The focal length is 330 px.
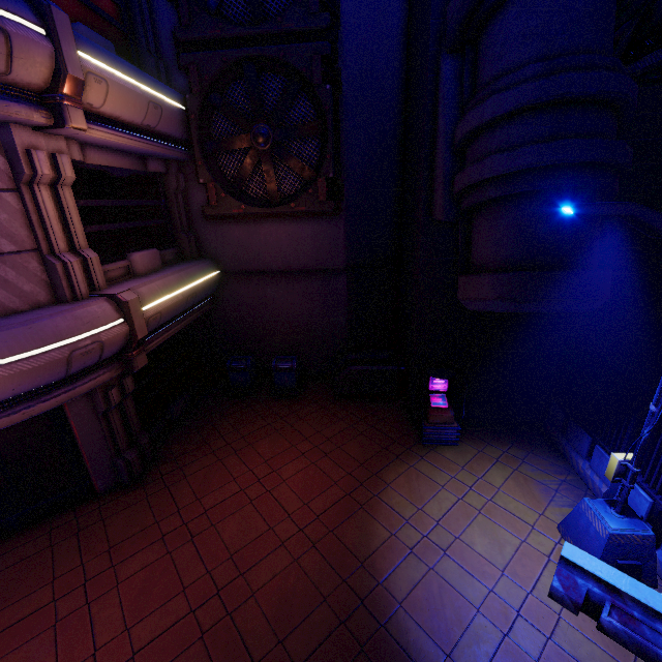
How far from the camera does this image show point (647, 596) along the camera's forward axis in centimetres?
471

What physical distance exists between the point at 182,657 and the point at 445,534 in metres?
4.88

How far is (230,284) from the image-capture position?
11727 millimetres

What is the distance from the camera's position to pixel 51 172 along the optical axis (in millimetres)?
5914

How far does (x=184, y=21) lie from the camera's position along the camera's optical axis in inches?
325

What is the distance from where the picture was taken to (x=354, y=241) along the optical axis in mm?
11156

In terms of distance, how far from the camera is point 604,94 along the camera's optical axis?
199 inches

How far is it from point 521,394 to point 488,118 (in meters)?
7.10

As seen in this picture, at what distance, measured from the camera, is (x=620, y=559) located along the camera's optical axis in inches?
218

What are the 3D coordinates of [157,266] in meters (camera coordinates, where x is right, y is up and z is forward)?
(-4.91, 1.83, 9.38)

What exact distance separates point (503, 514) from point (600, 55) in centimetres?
837

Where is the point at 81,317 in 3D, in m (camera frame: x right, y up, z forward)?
(-4.55, 0.25, 6.02)

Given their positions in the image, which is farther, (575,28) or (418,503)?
(418,503)

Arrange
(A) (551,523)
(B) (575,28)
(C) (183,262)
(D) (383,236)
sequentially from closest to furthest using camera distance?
1. (B) (575,28)
2. (A) (551,523)
3. (C) (183,262)
4. (D) (383,236)

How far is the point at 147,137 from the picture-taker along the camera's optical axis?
831 cm

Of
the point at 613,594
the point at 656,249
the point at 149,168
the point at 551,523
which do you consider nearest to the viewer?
the point at 613,594

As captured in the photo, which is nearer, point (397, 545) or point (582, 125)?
point (582, 125)

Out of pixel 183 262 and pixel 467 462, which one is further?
pixel 183 262

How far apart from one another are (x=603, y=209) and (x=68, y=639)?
32.3ft

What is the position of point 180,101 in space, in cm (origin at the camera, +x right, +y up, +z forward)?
(-411, 626, 905)

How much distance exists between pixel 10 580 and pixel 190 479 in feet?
11.0

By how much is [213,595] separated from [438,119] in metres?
10.4

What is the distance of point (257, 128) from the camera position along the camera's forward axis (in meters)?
9.05
